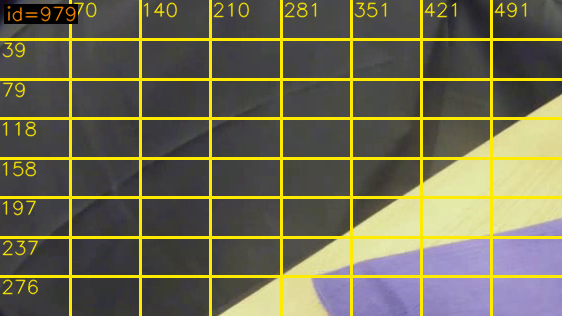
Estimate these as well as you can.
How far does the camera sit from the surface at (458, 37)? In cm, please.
~75.2cm
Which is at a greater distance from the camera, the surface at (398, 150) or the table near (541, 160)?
The surface at (398, 150)
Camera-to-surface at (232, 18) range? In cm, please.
~58.5cm
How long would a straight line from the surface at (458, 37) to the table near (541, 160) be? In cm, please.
~70.3cm
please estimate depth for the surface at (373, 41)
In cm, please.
~69.9cm
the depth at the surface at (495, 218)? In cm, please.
~18.0cm
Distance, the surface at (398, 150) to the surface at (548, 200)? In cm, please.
~68.3cm
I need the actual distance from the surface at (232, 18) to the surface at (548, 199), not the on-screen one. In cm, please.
~62.0cm
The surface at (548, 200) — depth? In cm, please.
~17.5cm
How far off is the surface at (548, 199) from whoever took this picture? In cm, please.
~17.6cm
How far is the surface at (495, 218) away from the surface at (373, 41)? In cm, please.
~63.5cm
